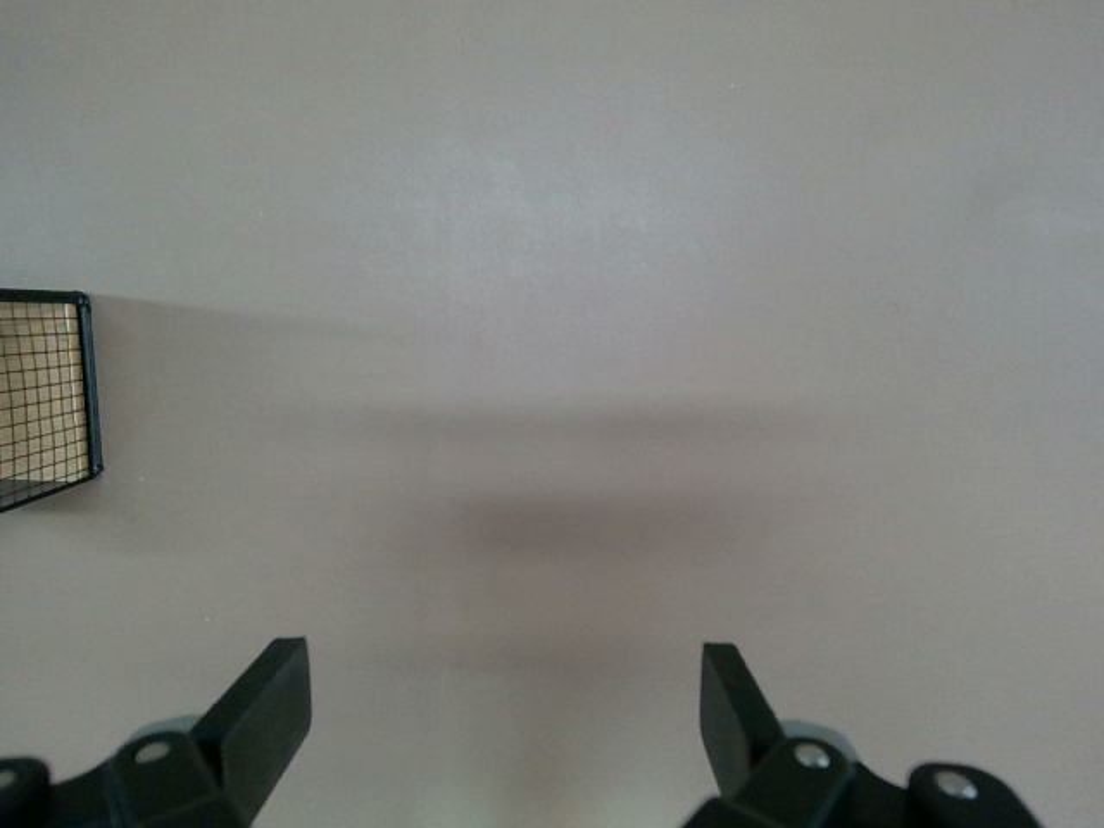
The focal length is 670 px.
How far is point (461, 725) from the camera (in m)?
0.615
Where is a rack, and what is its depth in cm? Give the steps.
Pixel: (47, 395)
Edges: (51, 292), (51, 494)
Apparent size = 494 − 292 = 202 px
Actual size ≈ 16.3 cm
Distance from the camera = focal length × actual size / apparent size = 670 × 16.3 / 202 = 54.1 cm
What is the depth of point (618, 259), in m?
0.542
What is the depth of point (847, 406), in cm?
56.1
